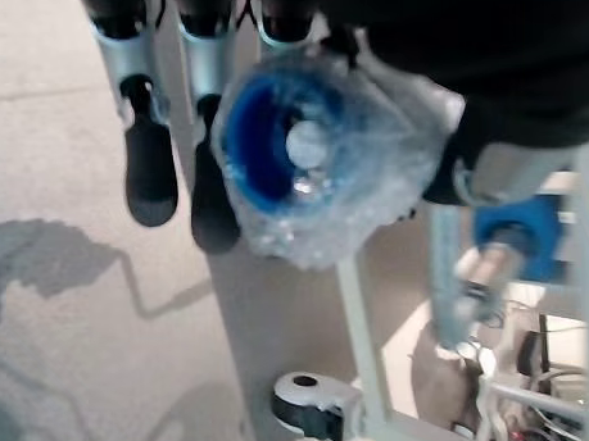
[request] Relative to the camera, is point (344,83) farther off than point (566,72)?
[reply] Yes
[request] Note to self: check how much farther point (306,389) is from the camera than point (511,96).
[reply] 61.0 cm
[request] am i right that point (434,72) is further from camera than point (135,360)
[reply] No
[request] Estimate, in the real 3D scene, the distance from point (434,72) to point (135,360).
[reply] 55.1 cm
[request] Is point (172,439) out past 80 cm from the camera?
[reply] No
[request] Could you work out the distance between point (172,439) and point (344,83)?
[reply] 58.6 cm
